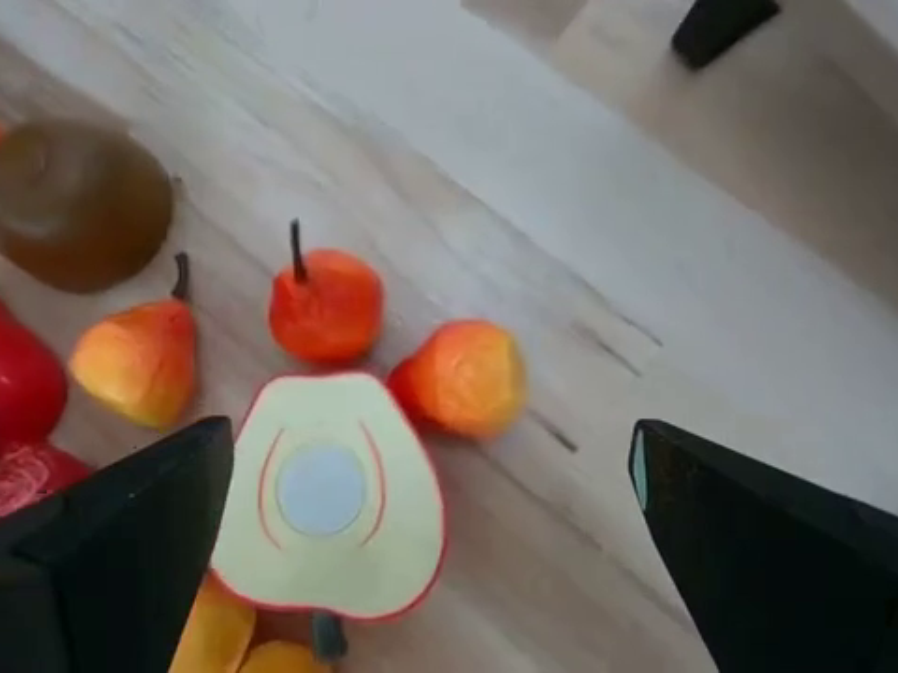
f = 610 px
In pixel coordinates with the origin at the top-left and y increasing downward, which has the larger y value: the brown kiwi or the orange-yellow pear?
the orange-yellow pear
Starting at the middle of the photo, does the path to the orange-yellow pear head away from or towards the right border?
away from
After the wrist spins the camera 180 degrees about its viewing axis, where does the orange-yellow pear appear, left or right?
right
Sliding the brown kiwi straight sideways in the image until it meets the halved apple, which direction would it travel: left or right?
right
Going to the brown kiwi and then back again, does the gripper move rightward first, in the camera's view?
no
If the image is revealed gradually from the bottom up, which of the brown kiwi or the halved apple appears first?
the halved apple
